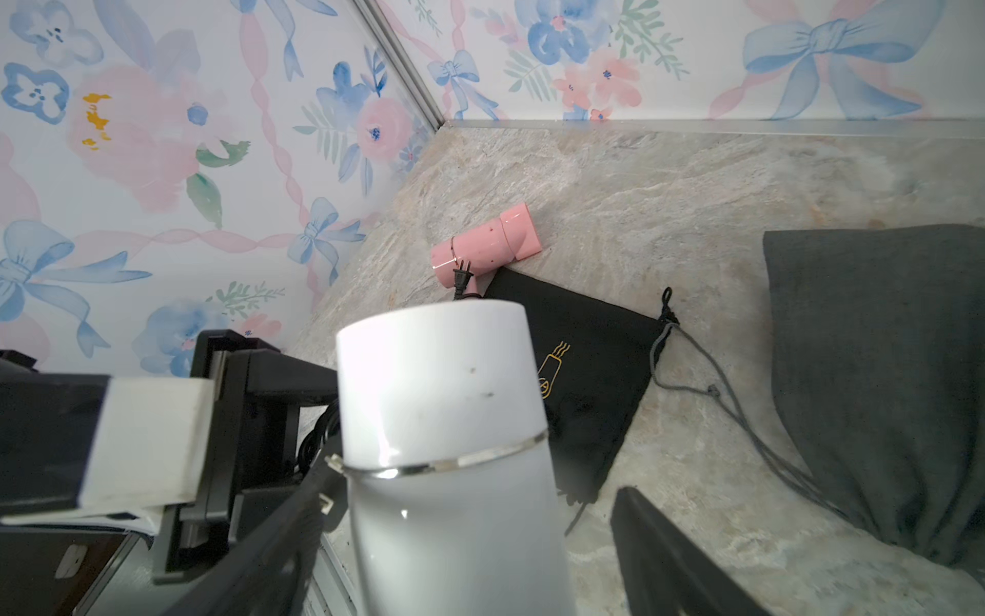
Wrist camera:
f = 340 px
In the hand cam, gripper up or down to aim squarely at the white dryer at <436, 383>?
up
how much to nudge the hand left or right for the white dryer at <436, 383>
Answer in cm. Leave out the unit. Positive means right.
-0.9
